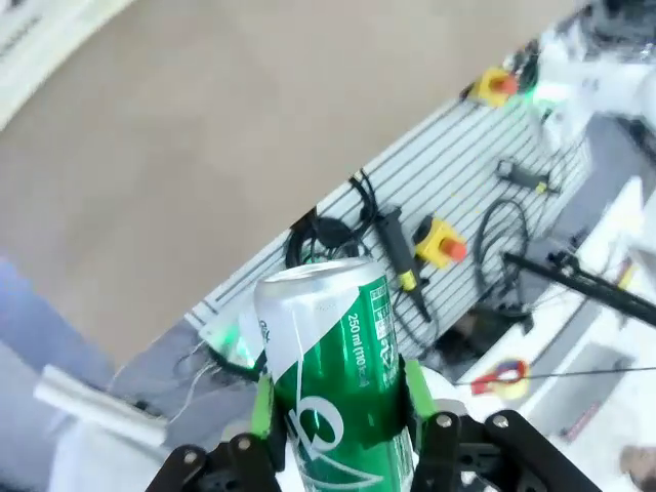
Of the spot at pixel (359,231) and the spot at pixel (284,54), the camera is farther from the spot at pixel (359,231).
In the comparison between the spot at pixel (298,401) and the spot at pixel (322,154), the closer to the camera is the spot at pixel (298,401).
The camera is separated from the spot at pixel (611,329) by 105.7 cm.
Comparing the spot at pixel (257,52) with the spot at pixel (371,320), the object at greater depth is the spot at pixel (257,52).
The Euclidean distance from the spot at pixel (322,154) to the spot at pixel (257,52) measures 15.0 cm.
